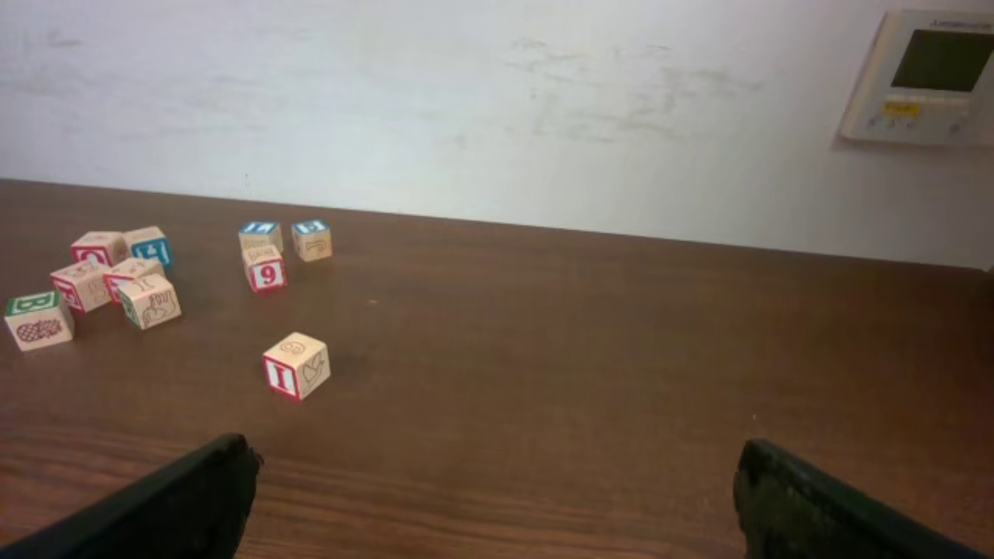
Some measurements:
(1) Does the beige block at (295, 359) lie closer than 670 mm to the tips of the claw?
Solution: yes
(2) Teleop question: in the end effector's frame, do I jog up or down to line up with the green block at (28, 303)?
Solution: down
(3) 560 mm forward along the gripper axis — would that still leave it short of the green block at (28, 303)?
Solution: no
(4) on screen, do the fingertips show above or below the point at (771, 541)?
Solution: above
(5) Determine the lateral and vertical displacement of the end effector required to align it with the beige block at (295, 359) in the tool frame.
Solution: left by 131 mm, then down by 115 mm
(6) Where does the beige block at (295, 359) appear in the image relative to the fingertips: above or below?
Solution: above
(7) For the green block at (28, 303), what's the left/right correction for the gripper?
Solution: left by 343 mm
